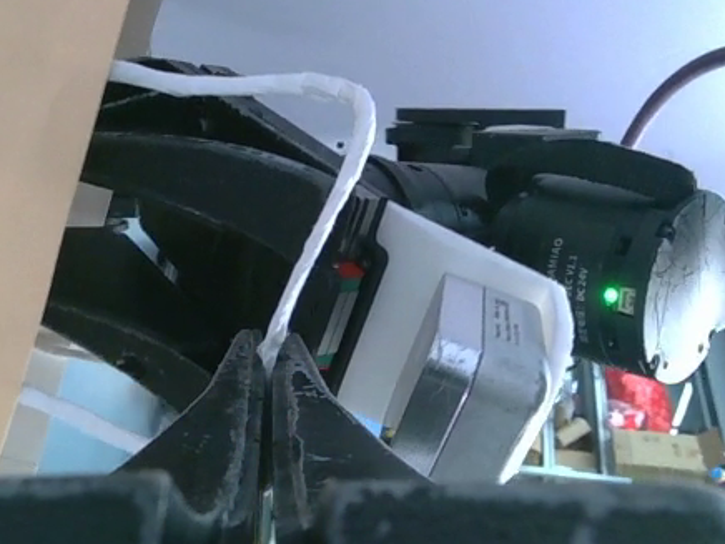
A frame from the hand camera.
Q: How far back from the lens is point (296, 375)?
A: The camera is 0.110 m from point (296, 375).
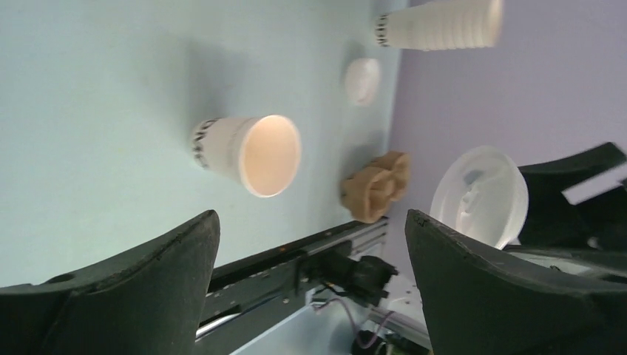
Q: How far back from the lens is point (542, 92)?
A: The camera is 0.690 m from point (542, 92).
